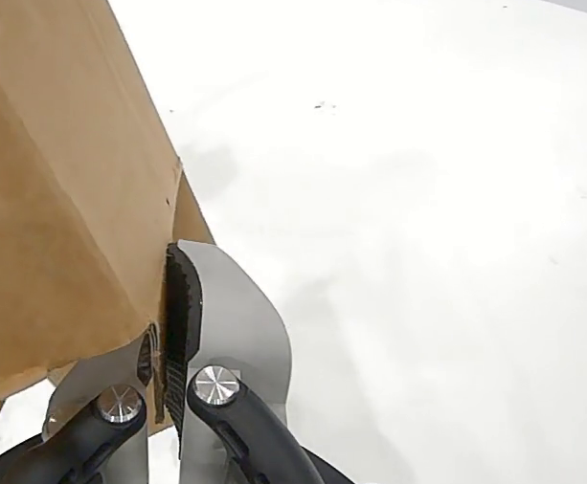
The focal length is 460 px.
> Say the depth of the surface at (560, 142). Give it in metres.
0.276 metres
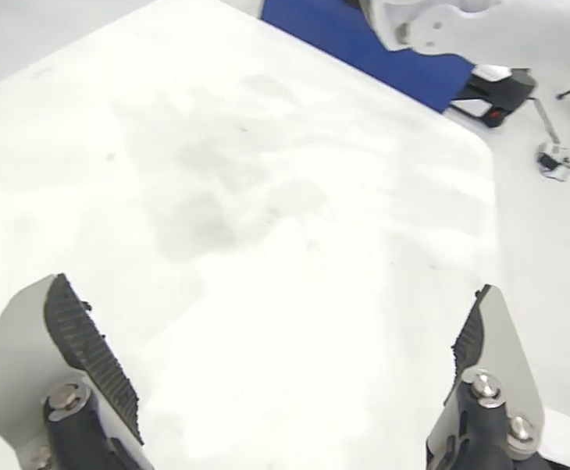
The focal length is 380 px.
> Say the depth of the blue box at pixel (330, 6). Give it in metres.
0.693 metres
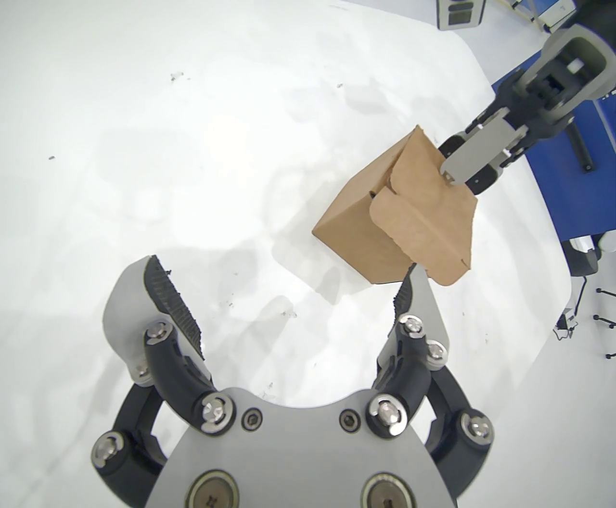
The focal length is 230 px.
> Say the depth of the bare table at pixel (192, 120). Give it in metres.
0.182 metres
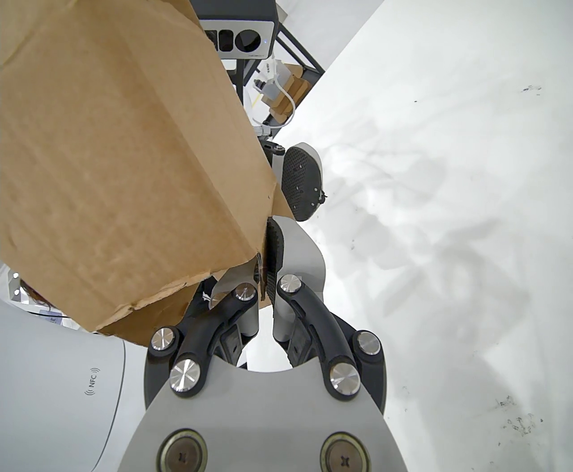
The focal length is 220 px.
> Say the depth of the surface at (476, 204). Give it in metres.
0.176 metres
